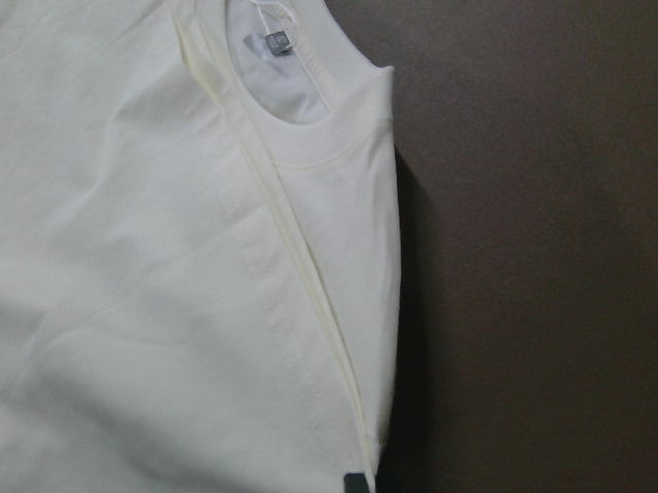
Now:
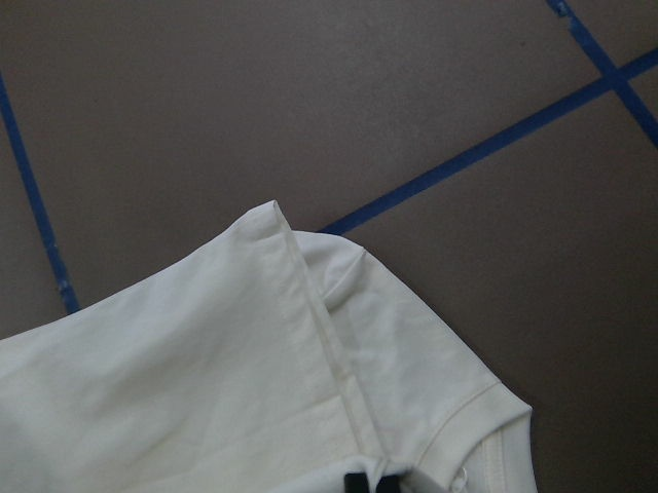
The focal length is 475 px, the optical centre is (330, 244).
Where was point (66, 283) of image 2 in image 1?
out of view
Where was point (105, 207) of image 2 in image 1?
out of view
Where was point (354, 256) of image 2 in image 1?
out of view
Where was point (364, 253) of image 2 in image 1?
out of view
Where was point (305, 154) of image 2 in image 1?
out of view
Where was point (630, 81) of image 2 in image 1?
out of view
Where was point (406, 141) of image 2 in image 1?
out of view
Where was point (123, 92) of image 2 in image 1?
out of view
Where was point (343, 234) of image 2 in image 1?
out of view
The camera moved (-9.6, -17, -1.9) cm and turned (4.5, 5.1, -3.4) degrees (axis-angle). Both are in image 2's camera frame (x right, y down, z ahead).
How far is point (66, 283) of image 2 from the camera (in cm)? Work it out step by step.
Same point in image 1: out of view, so can't triangulate
Depth ~ 34.5 cm
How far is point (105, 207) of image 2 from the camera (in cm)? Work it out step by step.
Same point in image 1: out of view, so can't triangulate
Depth ~ 35.3 cm
